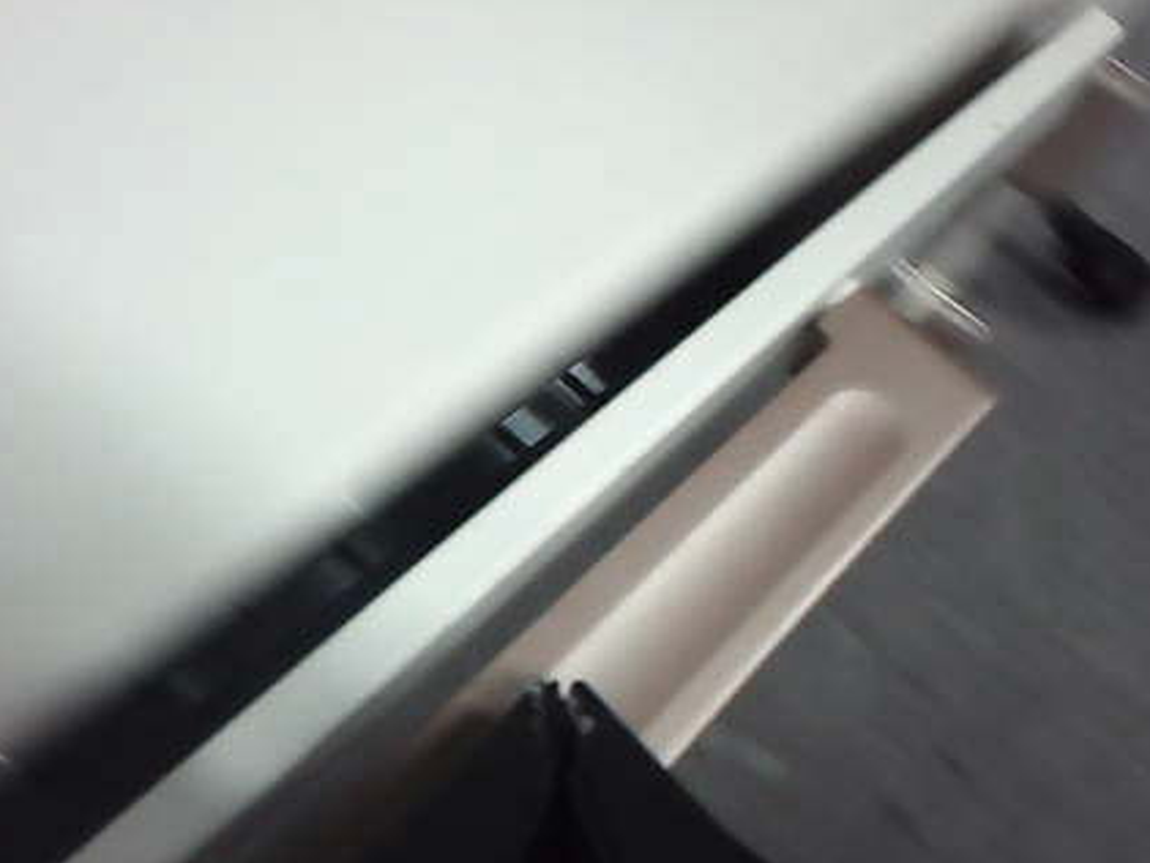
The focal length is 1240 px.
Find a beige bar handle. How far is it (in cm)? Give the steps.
Pixel: (706, 585)
Edge pixels: (680, 487), (807, 608)
Size in the image = sqrt((807 - 680)**2 + (608 - 487)**2) = 175 px
Actual size ~ 2.2 cm
Distance from the camera = focal length * actual size / size in the image = 1240 * 2.2 / 175 = 15.6 cm
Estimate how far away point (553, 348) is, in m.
0.156
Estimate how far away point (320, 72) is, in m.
0.174
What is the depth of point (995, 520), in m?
0.408
